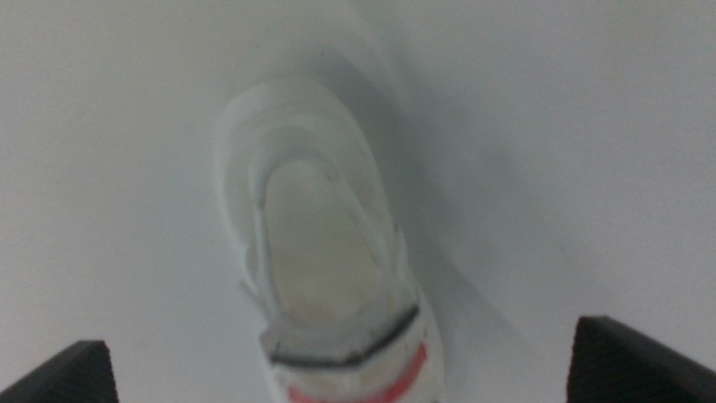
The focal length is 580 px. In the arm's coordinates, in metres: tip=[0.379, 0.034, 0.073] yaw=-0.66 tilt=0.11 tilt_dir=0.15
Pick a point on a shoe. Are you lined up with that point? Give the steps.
Shoe: pixel (330, 321)
Where the gripper would land: (316, 263)
Gap right in the picture ~ 0.003 m
Gap up in the picture ~ -0.019 m
Picture right, in the arm's axes = (cos(yaw), sin(yaw)) = (cos(-0.66), sin(-0.66)) = (0.790, -0.613)
Picture up, in the arm's axes = (-sin(yaw), cos(yaw)) = (0.613, 0.790)
Move = gap right * picture right + gap up * picture up = 0.003 * (0.790, -0.613) + (-0.019) * (0.613, 0.790) = (-0.009, -0.017) m
Target = tip + move = (0.379, 0.034) + (-0.009, -0.017) = (0.370, 0.017) m
Length of the move = sqrt((-0.009)**2 + (-0.017)**2) = 0.019 m
Lined up (within 0.02 m)? 0.019 < 0.02, so yes
